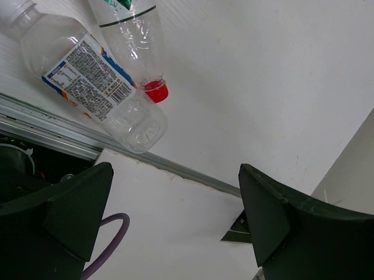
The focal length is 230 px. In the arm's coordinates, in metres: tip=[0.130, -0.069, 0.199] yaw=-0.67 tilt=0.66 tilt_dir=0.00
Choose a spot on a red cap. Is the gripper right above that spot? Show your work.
Red cap: at (156, 91)
Where the gripper would land: (116, 109)
Error right in the image ≈ 0.058 m
Error up in the image ≈ 0.007 m
Image right, in the arm's axes = (cos(yaw), sin(yaw)) = (cos(-0.67), sin(-0.67)) = (0.784, -0.621)
Image up, in the arm's axes = (-sin(yaw), cos(yaw)) = (0.621, 0.784)
Move = error right * image right + error up * image up = 0.058 * (0.784, -0.621) + 0.007 * (0.621, 0.784) = (0.050, -0.031) m
Goal = tip + move = (0.130, -0.069) + (0.050, -0.031) = (0.180, -0.100) m
Distance to move = sqrt(0.050^2 + (-0.031)^2) = 0.059 m
Lined up (within 0.02 m)? 0.059 >= 0.02, so no
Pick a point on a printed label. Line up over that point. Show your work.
Printed label: at (88, 76)
Where the gripper would land: (116, 109)
Error right in the image ≈ -0.022 m
Error up in the image ≈ 0.039 m
Image right, in the arm's axes = (cos(yaw), sin(yaw)) = (cos(-0.67), sin(-0.67)) = (0.784, -0.621)
Image up, in the arm's axes = (-sin(yaw), cos(yaw)) = (0.621, 0.784)
Move = error right * image right + error up * image up = -0.022 * (0.784, -0.621) + 0.039 * (0.621, 0.784) = (0.007, 0.044) m
Goal = tip + move = (0.130, -0.069) + (0.007, 0.044) = (0.137, -0.025) m
Distance to move = sqrt(0.007^2 + 0.044^2) = 0.045 m
Lined up before moving (within 0.02 m)? 0.045 >= 0.02, so no
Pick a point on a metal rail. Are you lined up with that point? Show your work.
Metal rail: at (177, 168)
Where the gripper would land: (116, 109)
Error right in the image ≈ 0.112 m
Error up in the image ≈ -0.154 m
Image right, in the arm's axes = (cos(yaw), sin(yaw)) = (cos(-0.67), sin(-0.67)) = (0.784, -0.621)
Image up, in the arm's axes = (-sin(yaw), cos(yaw)) = (0.621, 0.784)
Move = error right * image right + error up * image up = 0.112 * (0.784, -0.621) + (-0.154) * (0.621, 0.784) = (-0.008, -0.190) m
Goal = tip + move = (0.130, -0.069) + (-0.008, -0.190) = (0.122, -0.259) m
Distance to move = sqrt((-0.008)^2 + (-0.190)^2) = 0.190 m
Lined up (within 0.02 m)? 0.190 >= 0.02, so no
